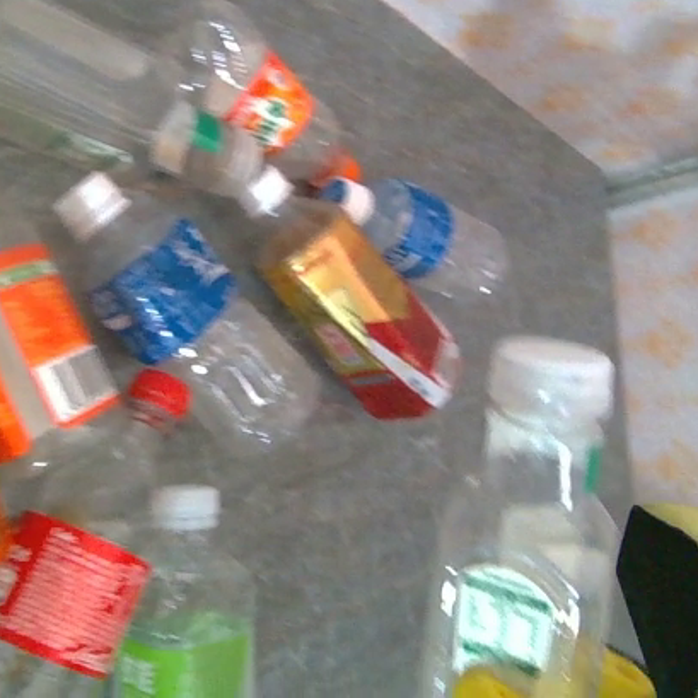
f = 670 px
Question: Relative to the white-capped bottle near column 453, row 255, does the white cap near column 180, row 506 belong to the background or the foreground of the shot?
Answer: the foreground

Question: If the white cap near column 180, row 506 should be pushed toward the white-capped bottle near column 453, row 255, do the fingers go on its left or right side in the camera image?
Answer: left

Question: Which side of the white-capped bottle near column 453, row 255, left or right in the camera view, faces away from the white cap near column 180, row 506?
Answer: right

